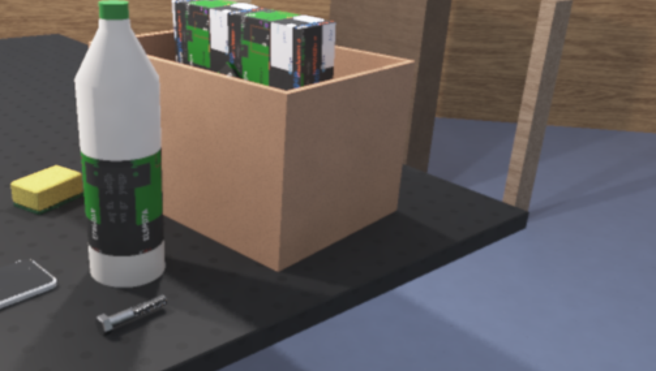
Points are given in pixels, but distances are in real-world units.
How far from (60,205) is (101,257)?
0.24 meters

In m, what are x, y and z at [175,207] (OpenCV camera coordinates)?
(-0.210, 0.030, 0.887)

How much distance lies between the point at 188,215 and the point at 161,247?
0.13 metres

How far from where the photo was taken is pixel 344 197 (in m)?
0.86

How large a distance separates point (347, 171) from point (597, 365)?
1253 millimetres

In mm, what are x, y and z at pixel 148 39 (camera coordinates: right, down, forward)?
(-277, -225, 988)

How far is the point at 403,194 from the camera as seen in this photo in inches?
41.01

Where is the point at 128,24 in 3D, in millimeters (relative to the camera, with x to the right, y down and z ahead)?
(-204, -166, 655)

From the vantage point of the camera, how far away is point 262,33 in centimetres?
85.0

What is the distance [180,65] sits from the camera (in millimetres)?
804

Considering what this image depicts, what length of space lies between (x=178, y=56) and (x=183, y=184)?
253mm

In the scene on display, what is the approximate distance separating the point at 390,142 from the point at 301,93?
0.727 feet

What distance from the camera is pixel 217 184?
0.82 meters

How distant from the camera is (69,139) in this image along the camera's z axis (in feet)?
3.84

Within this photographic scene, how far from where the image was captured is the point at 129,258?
2.349ft

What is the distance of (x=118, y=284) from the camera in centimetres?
72.6

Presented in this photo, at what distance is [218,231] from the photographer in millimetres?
842
